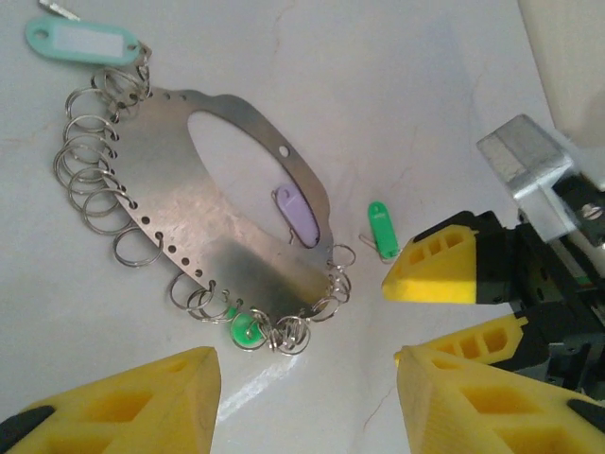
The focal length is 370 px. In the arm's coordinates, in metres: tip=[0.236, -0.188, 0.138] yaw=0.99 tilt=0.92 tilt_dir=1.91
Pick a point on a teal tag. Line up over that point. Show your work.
Teal tag: pixel (83, 43)
Going straight down, the gripper lands at: (158, 343)
Gap right in the picture: about -0.052 m
Gap up in the picture: about 0.149 m
Picture right, in the arm's axes = (cos(yaw), sin(yaw)) = (cos(0.99), sin(0.99)) = (0.549, 0.836)
Picture up, in the arm's axes = (-sin(yaw), cos(yaw)) = (-0.836, 0.549)
Move = gap right * picture right + gap up * picture up = -0.052 * (0.549, 0.836) + 0.149 * (-0.836, 0.549) = (-0.153, 0.038) m
Goal = tip + move = (0.236, -0.188) + (-0.153, 0.038) = (0.083, -0.150) m
Length of the move = sqrt((-0.153)^2 + 0.038^2) = 0.158 m
Lined up already (within 0.02 m)? 0.158 >= 0.02, so no
